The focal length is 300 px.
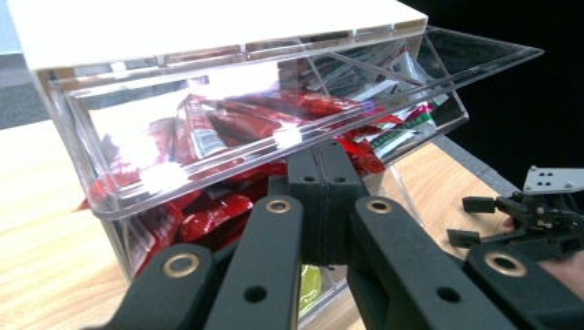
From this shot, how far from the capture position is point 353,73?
21.7 centimetres

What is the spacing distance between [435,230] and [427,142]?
0.855 feet

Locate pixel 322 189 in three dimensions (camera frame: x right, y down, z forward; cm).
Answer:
(0.9, 0.7, 8.8)

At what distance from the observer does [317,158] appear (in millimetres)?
104

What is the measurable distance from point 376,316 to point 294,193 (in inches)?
1.52

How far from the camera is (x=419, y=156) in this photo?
20.88 inches

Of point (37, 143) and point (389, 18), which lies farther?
point (37, 143)

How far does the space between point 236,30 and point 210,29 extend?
14 millimetres

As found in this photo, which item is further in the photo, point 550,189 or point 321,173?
point 550,189

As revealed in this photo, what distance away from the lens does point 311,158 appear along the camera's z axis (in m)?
0.10

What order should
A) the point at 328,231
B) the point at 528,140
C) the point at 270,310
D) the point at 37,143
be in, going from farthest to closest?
the point at 528,140 > the point at 37,143 > the point at 328,231 > the point at 270,310

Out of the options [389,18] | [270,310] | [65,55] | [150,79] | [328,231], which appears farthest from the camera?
[389,18]

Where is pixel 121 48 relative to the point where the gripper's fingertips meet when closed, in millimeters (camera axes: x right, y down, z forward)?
(-80, -47, 23)

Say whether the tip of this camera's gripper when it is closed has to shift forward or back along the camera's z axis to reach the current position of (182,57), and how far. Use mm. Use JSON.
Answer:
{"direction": "forward", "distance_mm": 35}

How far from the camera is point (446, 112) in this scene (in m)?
0.26

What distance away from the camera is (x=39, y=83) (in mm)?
114

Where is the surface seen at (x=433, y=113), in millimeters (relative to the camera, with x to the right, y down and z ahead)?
(123, -45, 260)

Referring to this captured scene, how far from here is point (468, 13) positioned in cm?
101.0

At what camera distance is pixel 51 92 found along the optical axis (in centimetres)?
11.7

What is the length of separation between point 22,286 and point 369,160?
338 millimetres

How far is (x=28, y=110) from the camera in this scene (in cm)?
120.4

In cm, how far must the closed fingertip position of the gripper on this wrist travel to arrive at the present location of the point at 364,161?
6.5

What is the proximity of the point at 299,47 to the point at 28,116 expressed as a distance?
1.47m

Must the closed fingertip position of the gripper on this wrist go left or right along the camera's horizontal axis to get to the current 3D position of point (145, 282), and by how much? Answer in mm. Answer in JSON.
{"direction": "left", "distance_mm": 32}

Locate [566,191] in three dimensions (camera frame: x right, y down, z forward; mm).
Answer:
(297, 29, 321)

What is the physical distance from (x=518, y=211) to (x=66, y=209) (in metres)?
0.56

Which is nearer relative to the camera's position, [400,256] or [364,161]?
[400,256]
